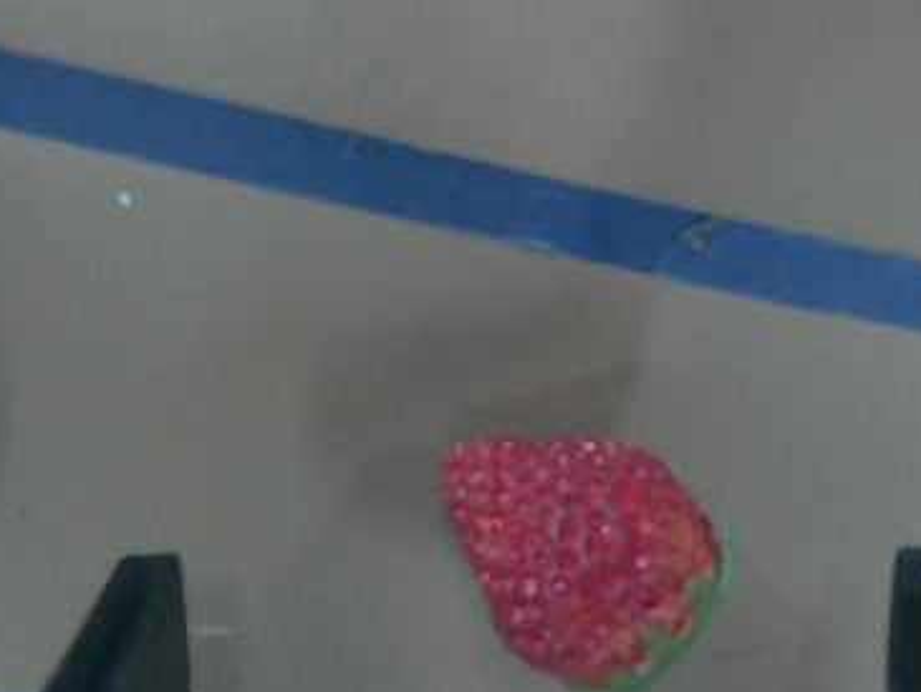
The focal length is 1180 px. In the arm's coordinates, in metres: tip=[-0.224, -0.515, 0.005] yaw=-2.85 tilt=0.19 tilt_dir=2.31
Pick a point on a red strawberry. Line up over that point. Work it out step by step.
Red strawberry: pixel (599, 564)
Going straight down, the gripper lands at: (534, 583)
Offset right in the picture ≈ 0.006 m
Offset up in the picture ≈ 0.011 m
Picture right, in the arm's axes = (cos(yaw), sin(yaw)) = (cos(-2.85), sin(-2.85)) = (-0.958, -0.287)
Picture up, in the arm's axes = (-sin(yaw), cos(yaw)) = (0.287, -0.958)
Move = offset right × picture right + offset up × picture up = 0.006 × (-0.958, -0.287) + 0.011 × (0.287, -0.958) = (-0.003, -0.012) m
New position = tip + move = (-0.224, -0.515) + (-0.003, -0.012) = (-0.227, -0.527) m
Distance to move = √((-0.003)² + (-0.012)²) = 0.012 m
Lined up before moving (within 0.02 m)? 0.012 < 0.02, so yes
